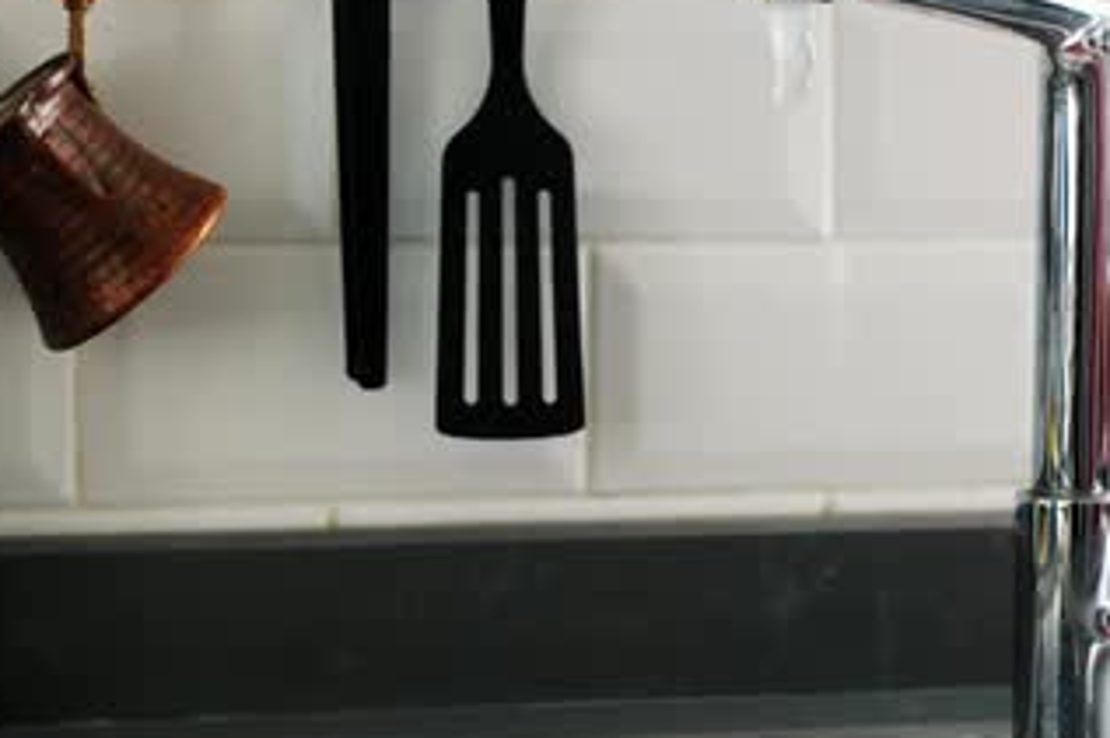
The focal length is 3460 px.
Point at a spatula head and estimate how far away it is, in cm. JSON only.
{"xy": [509, 278], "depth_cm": 132.7}
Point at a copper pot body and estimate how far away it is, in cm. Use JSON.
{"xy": [78, 204], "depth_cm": 126.1}
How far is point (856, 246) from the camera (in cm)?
136.7
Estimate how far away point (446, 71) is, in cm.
133.1
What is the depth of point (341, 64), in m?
1.295
